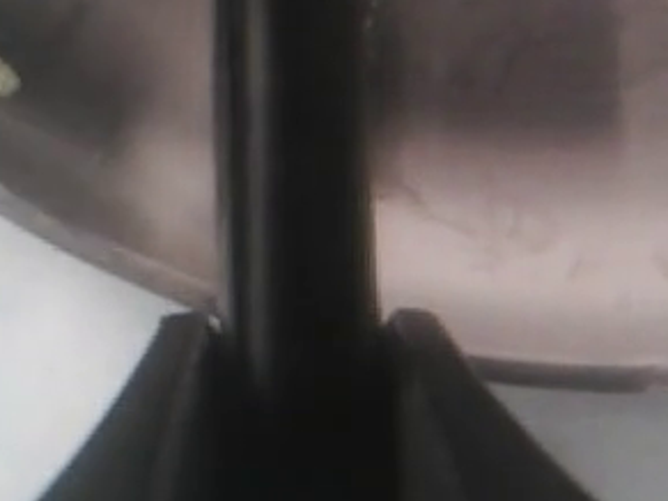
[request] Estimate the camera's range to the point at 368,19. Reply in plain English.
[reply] The camera sees the point at 368,19 at a depth of 135 millimetres.
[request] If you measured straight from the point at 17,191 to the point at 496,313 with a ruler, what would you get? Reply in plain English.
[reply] As the crow flies, the point at 17,191 to the point at 496,313 is 60 millimetres.
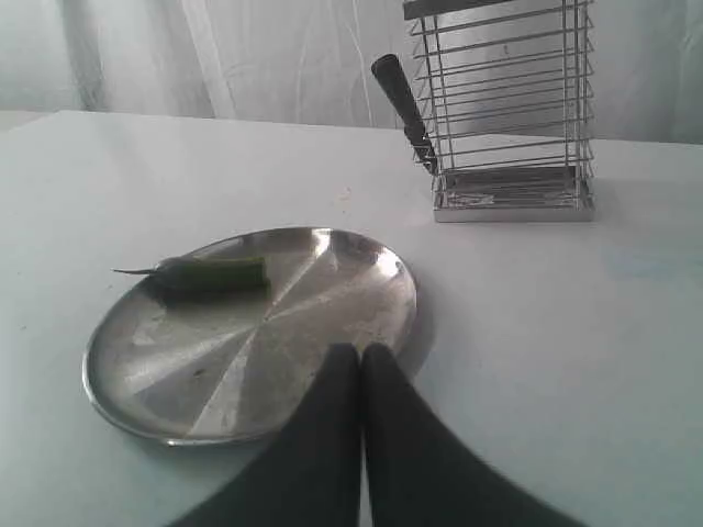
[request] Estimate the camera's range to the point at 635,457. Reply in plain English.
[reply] The camera sees the point at 635,457 at a depth of 293 millimetres.
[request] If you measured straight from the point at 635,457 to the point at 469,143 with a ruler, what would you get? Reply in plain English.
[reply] As the crow flies, the point at 635,457 to the point at 469,143 is 496 millimetres.
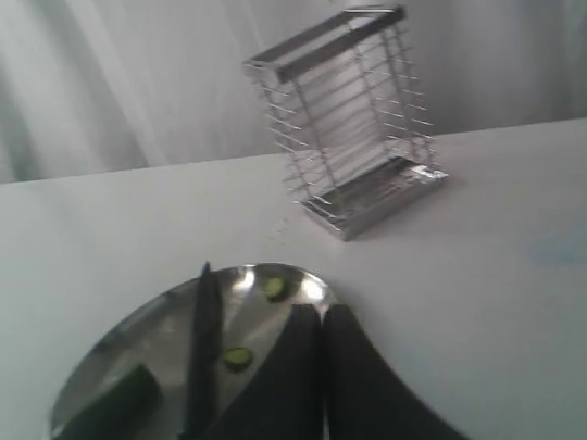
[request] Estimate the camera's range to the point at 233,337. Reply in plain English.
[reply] The camera sees the point at 233,337 at a depth of 500 millimetres.
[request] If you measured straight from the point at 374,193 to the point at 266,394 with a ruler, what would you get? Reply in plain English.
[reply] As the crow flies, the point at 374,193 to the point at 266,394 is 578 millimetres.
